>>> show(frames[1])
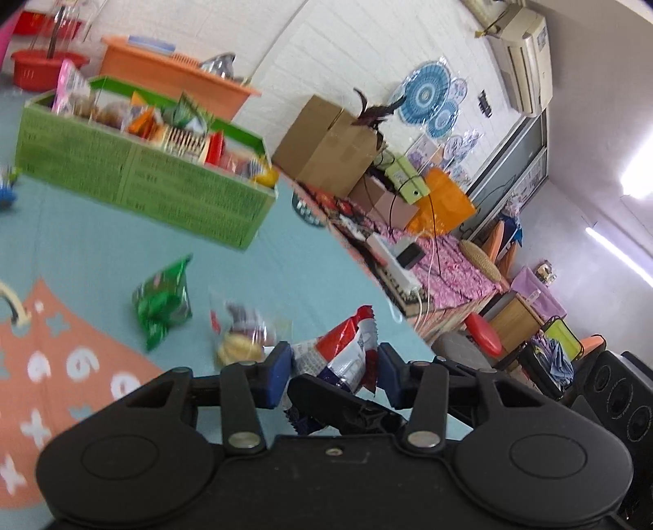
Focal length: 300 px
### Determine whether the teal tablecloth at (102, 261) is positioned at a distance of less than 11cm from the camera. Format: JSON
{"estimate": false}

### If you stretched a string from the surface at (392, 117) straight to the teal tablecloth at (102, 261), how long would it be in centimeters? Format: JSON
{"estimate_cm": 111.2}

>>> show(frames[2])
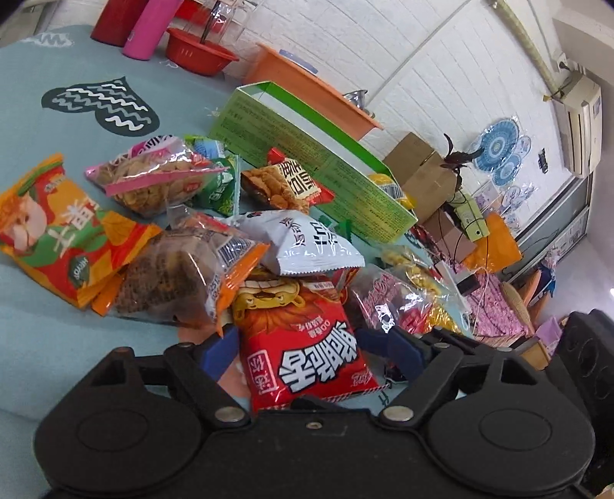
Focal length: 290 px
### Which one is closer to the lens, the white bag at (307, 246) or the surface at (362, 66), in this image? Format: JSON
{"estimate": "white bag at (307, 246)"}

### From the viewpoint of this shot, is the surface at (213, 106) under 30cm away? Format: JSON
{"estimate": false}

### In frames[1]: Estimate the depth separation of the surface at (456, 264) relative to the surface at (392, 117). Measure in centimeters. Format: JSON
{"estimate_cm": 35.7}

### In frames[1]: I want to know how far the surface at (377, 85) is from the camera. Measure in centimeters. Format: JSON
{"estimate_cm": 86.5}

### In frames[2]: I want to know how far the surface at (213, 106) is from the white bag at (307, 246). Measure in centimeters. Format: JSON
{"estimate_cm": 33.4}

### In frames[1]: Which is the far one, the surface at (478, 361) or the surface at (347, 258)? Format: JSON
{"estimate": "surface at (478, 361)"}

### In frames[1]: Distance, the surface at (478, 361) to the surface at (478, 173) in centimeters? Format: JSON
{"estimate_cm": 135.7}

